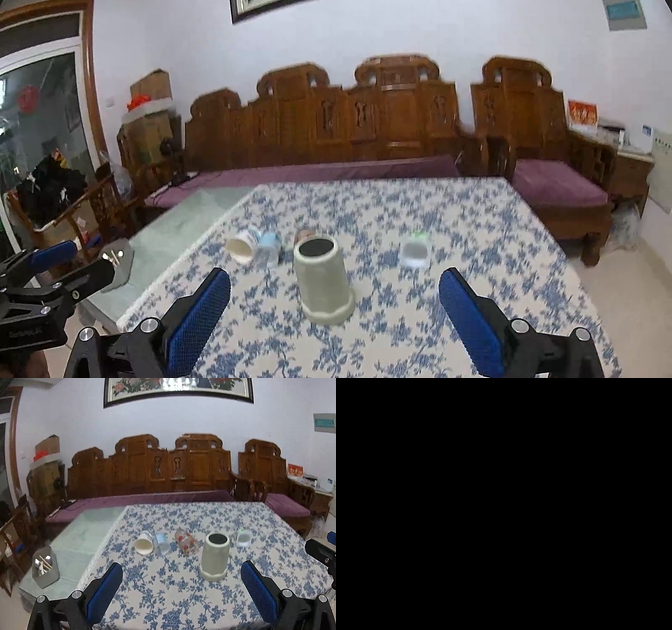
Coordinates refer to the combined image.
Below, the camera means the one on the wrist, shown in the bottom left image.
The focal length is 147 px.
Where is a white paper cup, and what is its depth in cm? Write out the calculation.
Location: (144, 543)
Opposite edges: (138, 537), (150, 553)
Apparent size = sqrt((150 - 138)**2 + (553 - 537)**2) = 20 px
Real size ~ 7.6 cm
Depth = focal length * real size / apparent size = 147 * 7.6 / 20 = 55.9 cm
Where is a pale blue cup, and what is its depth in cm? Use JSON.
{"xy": [162, 543], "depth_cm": 52.9}
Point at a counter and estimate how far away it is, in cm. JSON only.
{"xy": [182, 598], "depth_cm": 37.3}
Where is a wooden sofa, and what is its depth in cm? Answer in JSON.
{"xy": [178, 470], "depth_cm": 155.0}
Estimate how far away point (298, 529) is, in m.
1.160
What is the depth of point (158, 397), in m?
1.226
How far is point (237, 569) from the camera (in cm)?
46.0
